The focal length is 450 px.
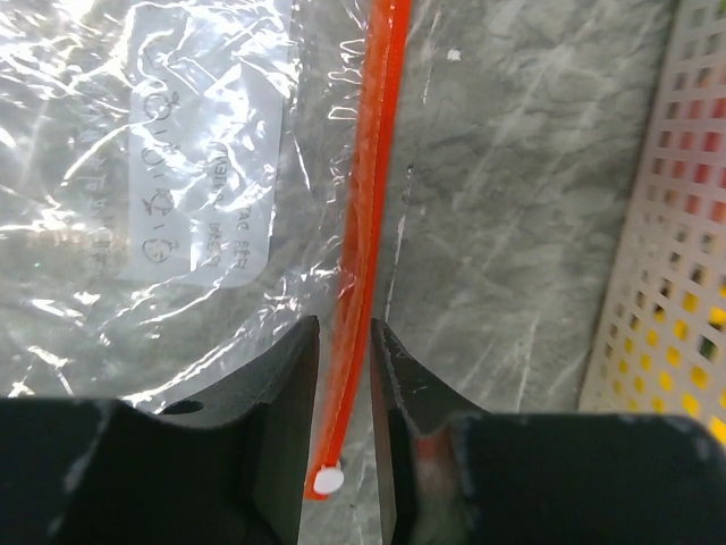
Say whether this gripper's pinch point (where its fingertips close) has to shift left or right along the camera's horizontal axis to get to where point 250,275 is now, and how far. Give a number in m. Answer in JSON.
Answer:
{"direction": "left", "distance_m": 0.040}

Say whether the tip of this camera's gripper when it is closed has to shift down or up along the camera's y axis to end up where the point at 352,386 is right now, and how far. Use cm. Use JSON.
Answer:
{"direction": "down", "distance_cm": 3.4}

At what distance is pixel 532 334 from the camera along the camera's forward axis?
0.720ft

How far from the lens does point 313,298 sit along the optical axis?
0.191 metres

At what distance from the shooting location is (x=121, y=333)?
0.591 feet

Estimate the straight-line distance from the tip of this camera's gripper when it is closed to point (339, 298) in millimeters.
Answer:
44

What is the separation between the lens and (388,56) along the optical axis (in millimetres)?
164

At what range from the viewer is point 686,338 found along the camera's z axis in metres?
0.149

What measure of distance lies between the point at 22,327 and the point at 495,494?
198mm

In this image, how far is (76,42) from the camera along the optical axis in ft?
0.474

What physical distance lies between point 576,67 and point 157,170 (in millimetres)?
170

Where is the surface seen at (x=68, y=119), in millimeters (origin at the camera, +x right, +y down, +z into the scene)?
(-101, -54, 151)

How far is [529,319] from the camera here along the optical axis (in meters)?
0.216

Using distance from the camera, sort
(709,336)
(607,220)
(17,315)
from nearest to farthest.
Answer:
(709,336) < (17,315) < (607,220)

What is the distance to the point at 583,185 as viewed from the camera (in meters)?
0.198

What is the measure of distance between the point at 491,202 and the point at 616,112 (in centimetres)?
6.6

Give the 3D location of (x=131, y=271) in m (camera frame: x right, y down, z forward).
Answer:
(-0.090, -0.001, 0.172)

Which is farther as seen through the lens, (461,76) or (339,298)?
(339,298)

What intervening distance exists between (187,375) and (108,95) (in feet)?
0.371

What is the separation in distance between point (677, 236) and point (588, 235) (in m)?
0.048

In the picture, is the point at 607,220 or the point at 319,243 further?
the point at 607,220

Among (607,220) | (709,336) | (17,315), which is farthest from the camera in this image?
(607,220)

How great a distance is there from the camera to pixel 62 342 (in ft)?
0.580

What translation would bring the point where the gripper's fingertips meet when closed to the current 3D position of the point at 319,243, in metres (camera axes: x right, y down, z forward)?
(-0.011, -0.031, 0.034)

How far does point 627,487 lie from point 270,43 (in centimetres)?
16.6

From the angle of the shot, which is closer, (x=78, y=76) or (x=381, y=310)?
(x=78, y=76)

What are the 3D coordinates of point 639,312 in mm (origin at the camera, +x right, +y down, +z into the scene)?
(114, 15, 181)
